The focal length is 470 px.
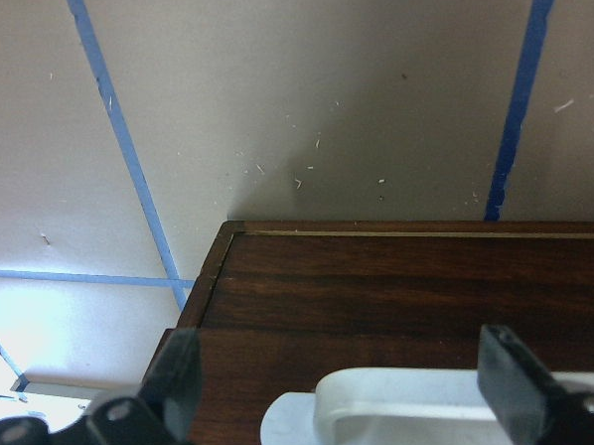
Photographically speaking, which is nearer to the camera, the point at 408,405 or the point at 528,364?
the point at 528,364

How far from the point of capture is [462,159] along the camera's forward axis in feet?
0.899

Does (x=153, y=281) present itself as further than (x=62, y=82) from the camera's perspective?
Yes

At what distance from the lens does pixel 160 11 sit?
9.65 inches

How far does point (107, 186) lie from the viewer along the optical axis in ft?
1.082

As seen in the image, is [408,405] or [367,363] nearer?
[408,405]

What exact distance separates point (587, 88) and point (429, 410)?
18.6 cm

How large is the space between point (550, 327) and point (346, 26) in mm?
184

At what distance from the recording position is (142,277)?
15.30 inches

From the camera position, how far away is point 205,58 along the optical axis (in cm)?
25.8

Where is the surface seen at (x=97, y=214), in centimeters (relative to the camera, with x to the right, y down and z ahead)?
(-14.9, -0.6, 34.9)

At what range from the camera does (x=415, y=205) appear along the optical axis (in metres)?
0.301

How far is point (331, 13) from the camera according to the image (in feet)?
0.764

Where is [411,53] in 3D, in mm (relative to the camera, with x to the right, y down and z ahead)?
(59, -88, 239)

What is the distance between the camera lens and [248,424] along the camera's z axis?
20.9cm

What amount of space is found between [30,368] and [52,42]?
1.294 ft

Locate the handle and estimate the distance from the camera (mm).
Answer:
[342, 378], 176 mm
